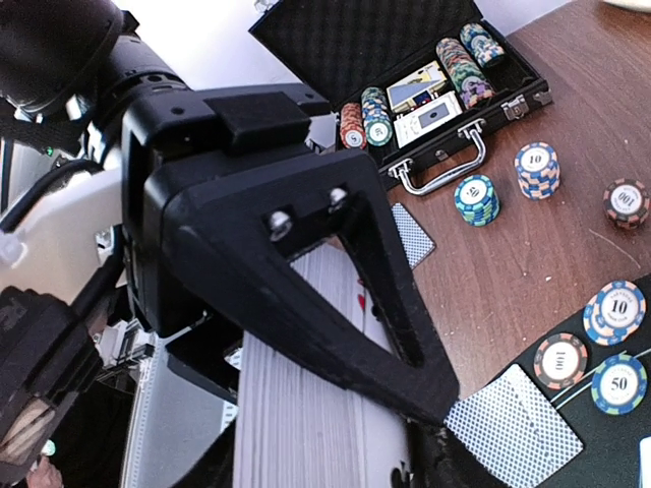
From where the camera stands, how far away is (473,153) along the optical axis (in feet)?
1.155

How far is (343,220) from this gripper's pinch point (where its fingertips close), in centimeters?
6.1

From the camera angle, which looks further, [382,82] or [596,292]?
[382,82]

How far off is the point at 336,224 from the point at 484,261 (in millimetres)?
235

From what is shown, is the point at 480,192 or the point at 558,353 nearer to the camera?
the point at 558,353

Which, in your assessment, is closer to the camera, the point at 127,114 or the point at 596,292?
the point at 127,114

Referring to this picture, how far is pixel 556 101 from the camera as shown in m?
0.298

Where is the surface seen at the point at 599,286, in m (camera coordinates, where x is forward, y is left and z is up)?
(0.202, -0.201, -0.034)

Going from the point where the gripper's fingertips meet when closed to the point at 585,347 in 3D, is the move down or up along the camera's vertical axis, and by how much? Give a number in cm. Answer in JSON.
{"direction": "down", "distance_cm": 2.0}

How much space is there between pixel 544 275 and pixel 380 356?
0.232 metres

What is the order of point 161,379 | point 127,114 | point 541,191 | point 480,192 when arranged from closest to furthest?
1. point 127,114
2. point 541,191
3. point 480,192
4. point 161,379

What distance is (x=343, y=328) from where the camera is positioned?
0.236 ft

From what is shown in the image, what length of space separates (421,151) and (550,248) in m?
0.186

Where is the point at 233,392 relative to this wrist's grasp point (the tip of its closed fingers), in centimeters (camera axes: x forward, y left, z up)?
(1.3, 3.4, 0.4)

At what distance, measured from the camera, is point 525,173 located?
0.266 meters

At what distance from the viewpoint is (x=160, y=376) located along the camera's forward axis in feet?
2.115

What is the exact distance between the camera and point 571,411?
0.575 ft

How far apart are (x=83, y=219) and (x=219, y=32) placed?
0.537 metres

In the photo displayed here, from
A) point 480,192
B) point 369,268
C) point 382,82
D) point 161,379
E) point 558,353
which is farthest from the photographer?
point 161,379

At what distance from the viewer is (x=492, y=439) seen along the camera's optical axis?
204mm

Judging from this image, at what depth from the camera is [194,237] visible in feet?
0.199

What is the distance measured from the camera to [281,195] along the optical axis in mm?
76

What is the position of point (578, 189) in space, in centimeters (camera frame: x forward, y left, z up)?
(24.7, -21.7, 4.5)

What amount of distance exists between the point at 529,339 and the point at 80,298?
0.894 feet

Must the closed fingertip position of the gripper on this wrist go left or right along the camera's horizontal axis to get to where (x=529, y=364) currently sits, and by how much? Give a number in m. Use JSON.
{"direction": "right", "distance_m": 0.145}

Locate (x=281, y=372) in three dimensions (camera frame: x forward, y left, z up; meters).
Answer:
(0.069, 0.010, -0.028)

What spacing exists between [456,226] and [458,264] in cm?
4.3
